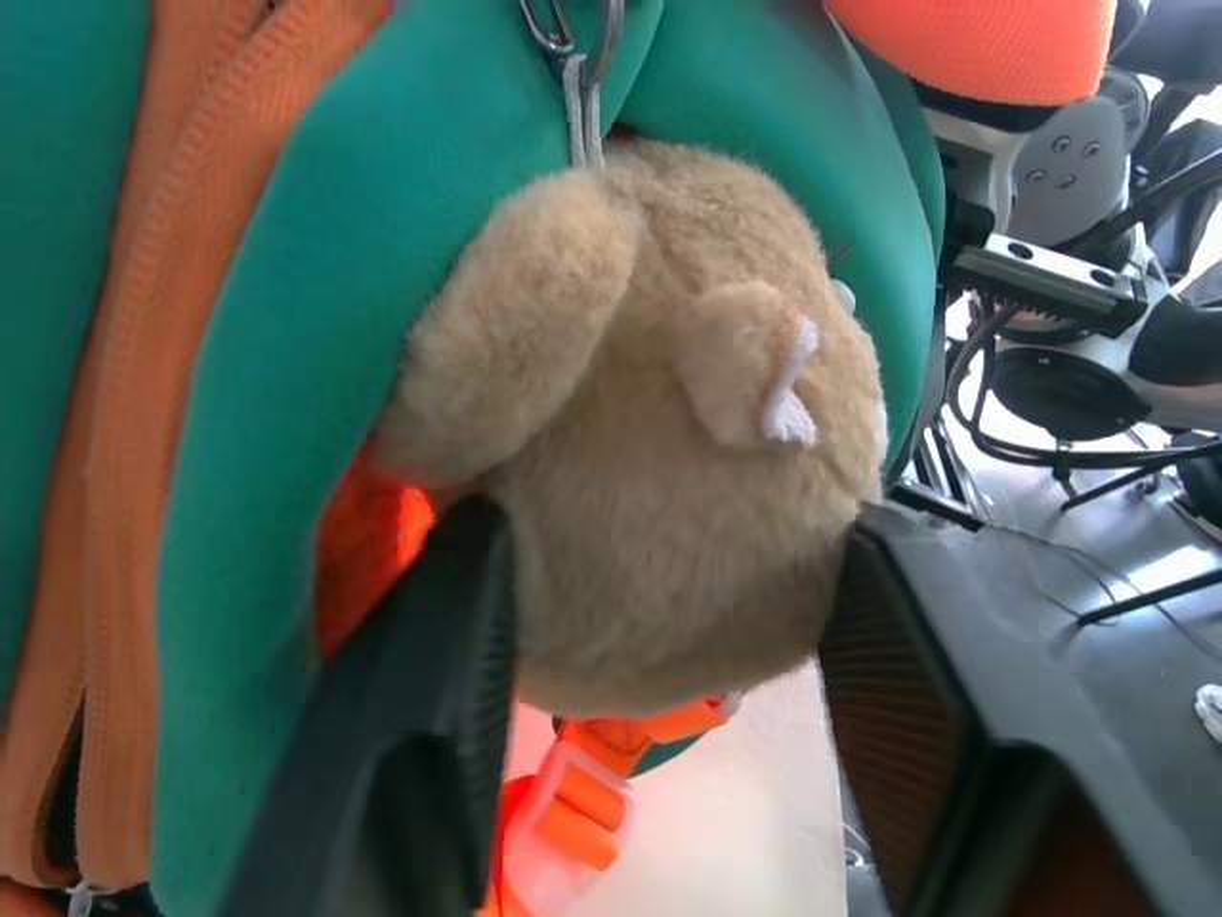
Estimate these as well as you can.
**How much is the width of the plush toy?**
5.1 centimetres

